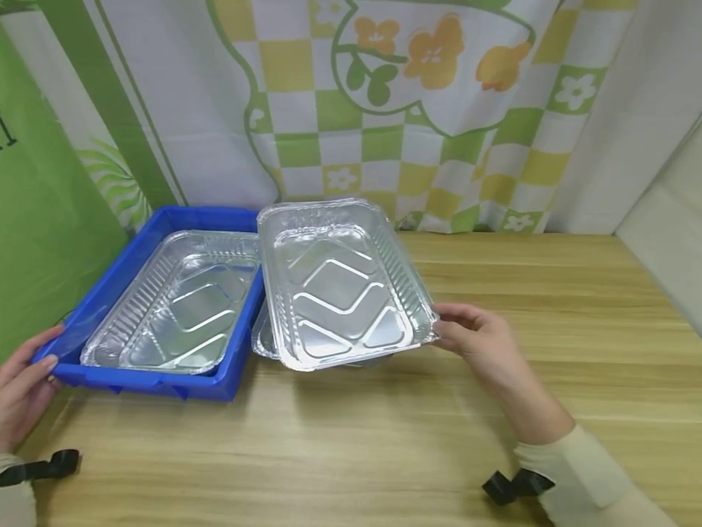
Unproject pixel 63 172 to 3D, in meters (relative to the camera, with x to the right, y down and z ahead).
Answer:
(-0.442, -0.155, 0.537)

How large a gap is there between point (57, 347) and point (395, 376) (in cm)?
45.5

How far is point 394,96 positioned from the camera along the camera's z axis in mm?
547

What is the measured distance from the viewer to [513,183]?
0.696 metres

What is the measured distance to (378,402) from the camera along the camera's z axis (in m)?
0.488

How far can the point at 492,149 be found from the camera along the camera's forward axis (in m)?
0.636

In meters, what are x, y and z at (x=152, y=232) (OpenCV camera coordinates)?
(-0.359, -0.062, 0.632)

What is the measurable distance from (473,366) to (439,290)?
0.244 m

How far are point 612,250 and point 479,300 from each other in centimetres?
34.3

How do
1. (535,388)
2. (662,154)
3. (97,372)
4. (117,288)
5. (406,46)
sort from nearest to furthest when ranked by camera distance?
(535,388) → (97,372) → (406,46) → (117,288) → (662,154)

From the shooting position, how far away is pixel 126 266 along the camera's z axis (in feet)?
1.880

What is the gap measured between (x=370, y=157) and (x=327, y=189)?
0.358 ft

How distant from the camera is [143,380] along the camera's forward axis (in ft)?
1.379

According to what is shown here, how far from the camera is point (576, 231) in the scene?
75.8 centimetres

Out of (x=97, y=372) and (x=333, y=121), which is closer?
(x=97, y=372)

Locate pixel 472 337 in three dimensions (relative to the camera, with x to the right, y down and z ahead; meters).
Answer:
(0.136, 0.091, 0.395)

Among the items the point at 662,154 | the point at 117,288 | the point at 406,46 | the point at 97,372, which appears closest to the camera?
the point at 97,372

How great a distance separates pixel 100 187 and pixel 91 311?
0.323 metres

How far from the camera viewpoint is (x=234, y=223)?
0.671 m

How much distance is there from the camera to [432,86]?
541 mm

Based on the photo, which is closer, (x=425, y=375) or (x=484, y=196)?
(x=425, y=375)

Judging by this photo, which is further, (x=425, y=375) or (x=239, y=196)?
(x=239, y=196)

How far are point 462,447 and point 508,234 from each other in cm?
47.9
